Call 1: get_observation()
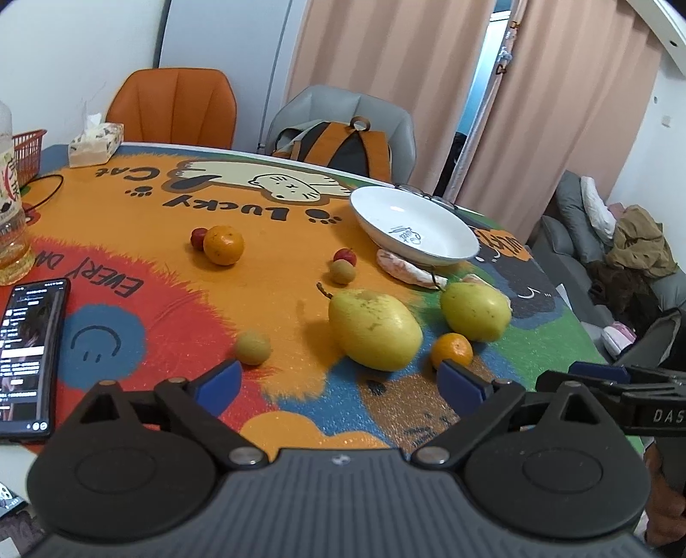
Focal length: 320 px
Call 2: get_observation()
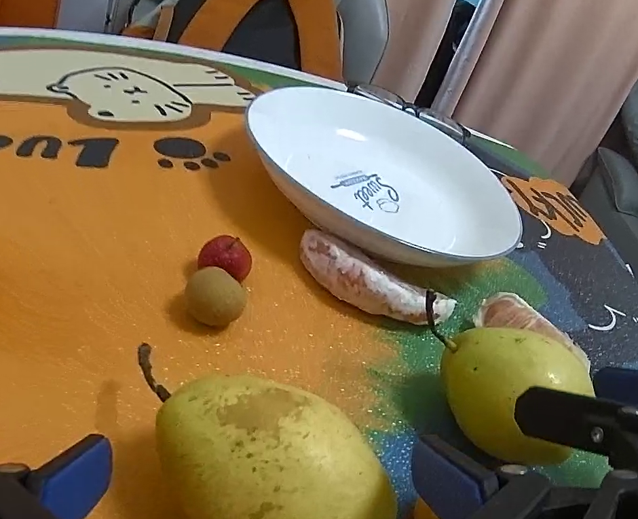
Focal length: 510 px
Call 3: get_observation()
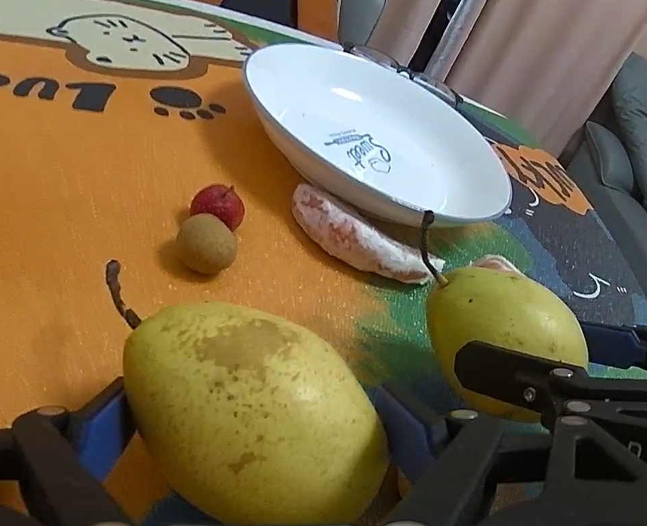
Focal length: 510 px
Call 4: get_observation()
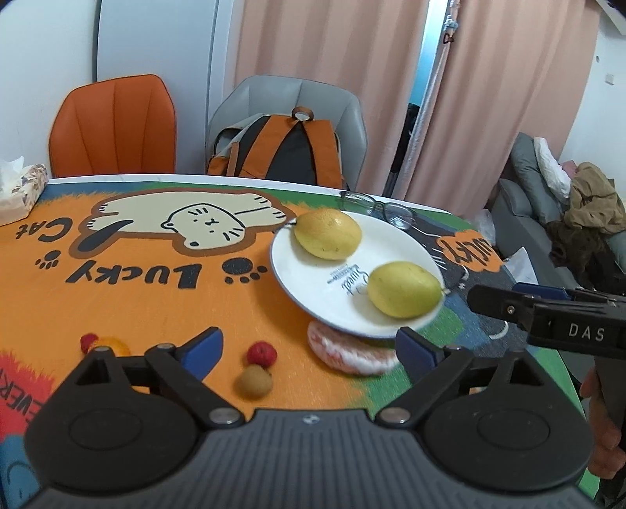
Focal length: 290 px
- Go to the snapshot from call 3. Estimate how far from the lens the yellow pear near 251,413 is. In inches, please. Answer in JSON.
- {"result_in": 4.3}
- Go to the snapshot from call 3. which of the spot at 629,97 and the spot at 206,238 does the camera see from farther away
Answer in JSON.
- {"result": "spot at 629,97"}
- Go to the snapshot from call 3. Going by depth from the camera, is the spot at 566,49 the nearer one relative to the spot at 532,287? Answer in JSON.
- {"result": false}
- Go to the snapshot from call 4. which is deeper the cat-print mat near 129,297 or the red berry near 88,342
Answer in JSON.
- {"result": "cat-print mat"}
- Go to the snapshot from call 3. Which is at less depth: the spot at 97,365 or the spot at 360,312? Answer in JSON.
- {"result": "spot at 97,365"}
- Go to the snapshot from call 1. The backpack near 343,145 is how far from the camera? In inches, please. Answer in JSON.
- {"result_in": 34.0}
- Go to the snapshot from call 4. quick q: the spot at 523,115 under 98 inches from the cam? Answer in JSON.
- {"result": true}
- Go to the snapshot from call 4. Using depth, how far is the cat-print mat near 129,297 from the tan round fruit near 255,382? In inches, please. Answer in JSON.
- {"result_in": 6.9}
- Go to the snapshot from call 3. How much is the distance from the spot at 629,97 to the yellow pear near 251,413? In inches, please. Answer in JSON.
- {"result_in": 90.4}
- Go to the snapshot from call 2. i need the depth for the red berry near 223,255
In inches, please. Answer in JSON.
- {"result_in": 9.5}
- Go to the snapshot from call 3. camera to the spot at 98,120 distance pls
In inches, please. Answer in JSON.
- {"result_in": 10.9}
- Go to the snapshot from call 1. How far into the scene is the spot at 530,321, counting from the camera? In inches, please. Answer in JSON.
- {"result_in": 15.6}
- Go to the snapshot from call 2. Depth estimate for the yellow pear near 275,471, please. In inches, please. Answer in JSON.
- {"result_in": 5.0}
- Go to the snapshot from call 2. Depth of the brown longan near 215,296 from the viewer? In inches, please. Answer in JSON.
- {"result_in": 8.6}
